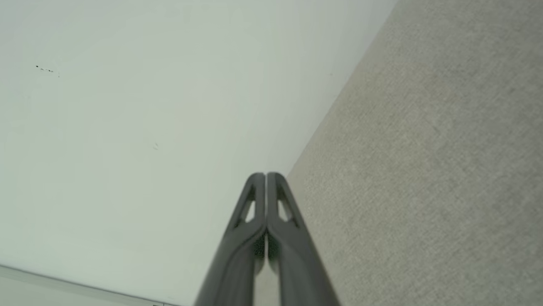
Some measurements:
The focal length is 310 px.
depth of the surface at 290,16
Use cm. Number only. 55
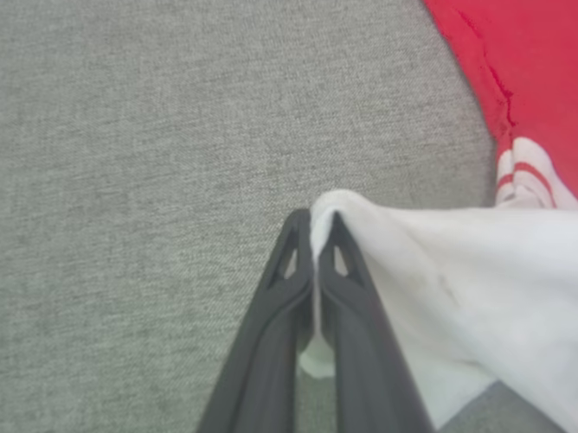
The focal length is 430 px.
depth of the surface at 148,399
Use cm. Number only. 13
